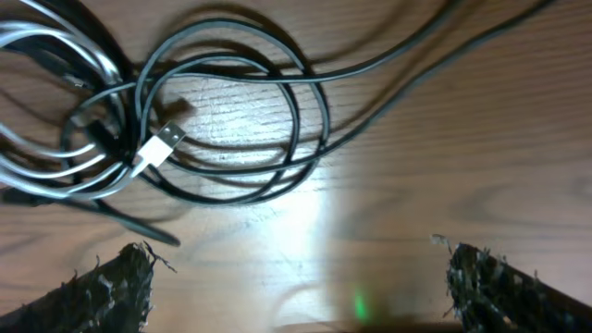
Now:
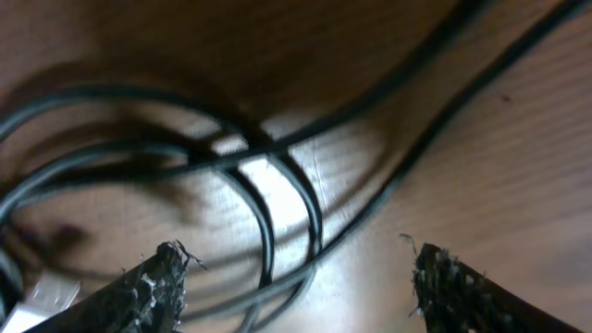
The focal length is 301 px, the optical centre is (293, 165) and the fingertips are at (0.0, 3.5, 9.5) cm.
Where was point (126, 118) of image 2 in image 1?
[241, 42]
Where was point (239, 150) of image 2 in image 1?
[296, 75]
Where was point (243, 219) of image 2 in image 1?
[283, 121]
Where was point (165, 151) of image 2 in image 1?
[255, 65]
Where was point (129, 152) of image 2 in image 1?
[234, 61]
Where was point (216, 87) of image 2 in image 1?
[296, 37]
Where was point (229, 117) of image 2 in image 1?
[298, 55]
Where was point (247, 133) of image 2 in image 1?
[303, 67]
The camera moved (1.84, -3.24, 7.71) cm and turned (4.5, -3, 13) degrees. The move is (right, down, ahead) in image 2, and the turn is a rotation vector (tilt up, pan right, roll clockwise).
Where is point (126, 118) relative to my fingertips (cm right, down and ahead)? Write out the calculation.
In image 1: (241, 42)
Lens distortion: small
Corrected for the turn = (241, 42) rotated by (-4.5, 3, -13) degrees = (235, 82)
Disparity in x = 235 - 126 = 109 px
Pixels from centre = 235 - 293 = -58 px
Depth = (focal length * move right - pixels from centre * move ahead) / disparity = (301 * 1.84 - (-58) * 7.71) / 109 = (553.84 - (-447.18)) / 109 = 1001.02 / 109 = 9.2 cm
Right of the camera = (x - centre x) * depth / focal length = (126 - 293) * 9.2 / 301 = -5.1 cm
Down from the camera = (y - centre y) * depth / focal length = (118 - 165) * 9.2 / 301 = -1.4 cm
Offset = (right, down, depth) - fingertips = (-5.1, -1.4, 9.2) - (0.0, 3.5, 9.5) = (-5.1, -4.9, -0.3) cm
Between the fingers? no
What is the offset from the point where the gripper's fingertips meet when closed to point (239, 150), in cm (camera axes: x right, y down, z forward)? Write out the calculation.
In image 1: (296, 75)
Lens distortion: small
Corrected for the turn = (296, 75) rotated by (-4.5, 3, -13) degrees = (294, 100)
Disparity in x = 294 - 239 = 55 px
Pixels from centre = 294 - 293 = 1 px
Depth = (focal length * move right - pixels from centre * move ahead) / disparity = (301 * 1.84 - 1 * 7.71) / 55 = (553.84 - 7.71) / 55 = 546.13 / 55 = 9.9 cm
Right of the camera = (x - centre x) * depth / focal length = (239 - 293) * 9.9 / 301 = -1.8 cm
Down from the camera = (y - centre y) * depth / focal length = (150 - 165) * 9.9 / 301 = -0.5 cm
Offset = (right, down, depth) - fingertips = (-1.8, -0.5, 9.9) - (0.0, 3.5, 9.5) = (-1.8, -4.0, 0.4) cm
Between the fingers? no
